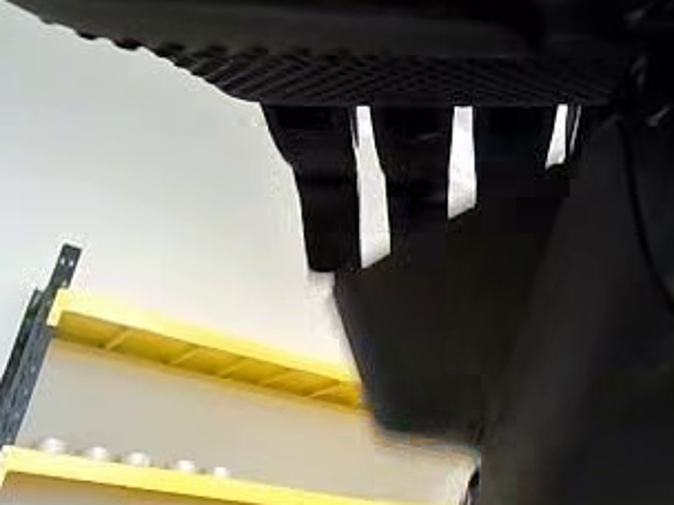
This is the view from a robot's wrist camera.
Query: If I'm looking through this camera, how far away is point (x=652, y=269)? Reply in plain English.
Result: 2.4 inches from the camera.
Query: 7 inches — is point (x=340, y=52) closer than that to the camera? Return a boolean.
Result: true
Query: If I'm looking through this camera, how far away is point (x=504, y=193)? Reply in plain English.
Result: Approximately 3.9 inches.
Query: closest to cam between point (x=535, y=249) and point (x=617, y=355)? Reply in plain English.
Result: Point (x=617, y=355) is the nearer one.
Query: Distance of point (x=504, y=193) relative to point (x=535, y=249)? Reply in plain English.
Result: ~0.5 inches
